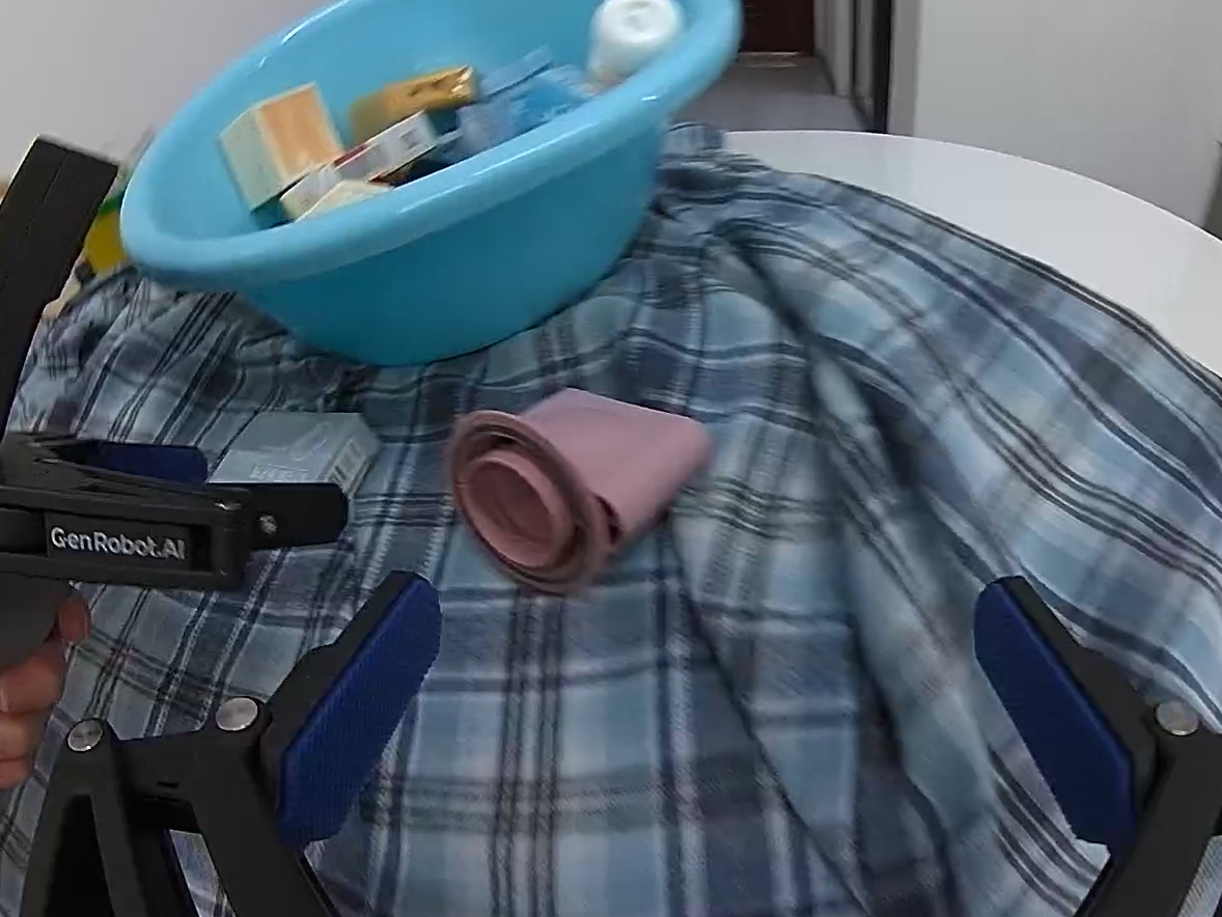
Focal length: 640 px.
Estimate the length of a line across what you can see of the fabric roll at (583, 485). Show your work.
Physical size ≈ 7.8 cm
Opposite edges: (461, 515), (706, 457)
Size in the image = √((706 - 461)² + (515 - 457)²) = 252 px
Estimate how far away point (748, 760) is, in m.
0.140
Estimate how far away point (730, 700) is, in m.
0.153
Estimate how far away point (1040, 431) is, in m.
0.198
